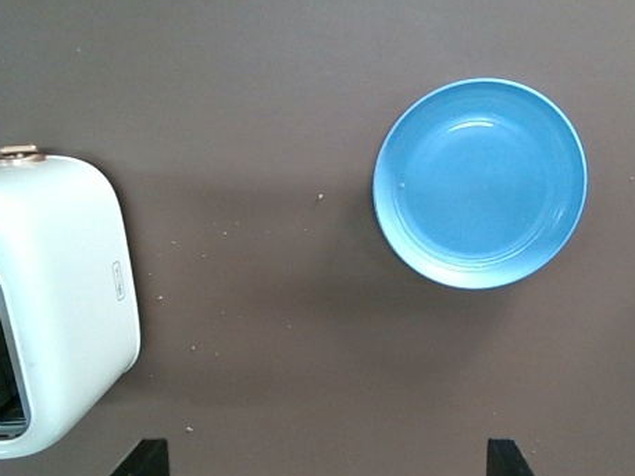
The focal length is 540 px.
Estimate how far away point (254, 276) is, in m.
0.552
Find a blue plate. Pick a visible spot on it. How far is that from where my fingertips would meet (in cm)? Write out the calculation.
Where the fingertips would meet: pixel (330, 449), depth ≈ 16.4 cm
Blue plate: pixel (481, 178), depth ≈ 51.6 cm
Ahead = object depth - fingertip depth = 51.6 - 16.4 = 35.2 cm
Right of the fingertips ≈ 12.2 cm
Down from the fingertips ≈ -12.7 cm
Total distance = sqrt(ahead^2 + right^2 + down^2) = sqrt(35.2^2 + 12.2^2 + (-12.7)^2) = 39.4 cm
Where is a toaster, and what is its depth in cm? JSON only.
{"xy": [21, 250], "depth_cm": 38.0}
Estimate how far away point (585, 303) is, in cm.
55.7
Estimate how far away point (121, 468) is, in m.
0.131
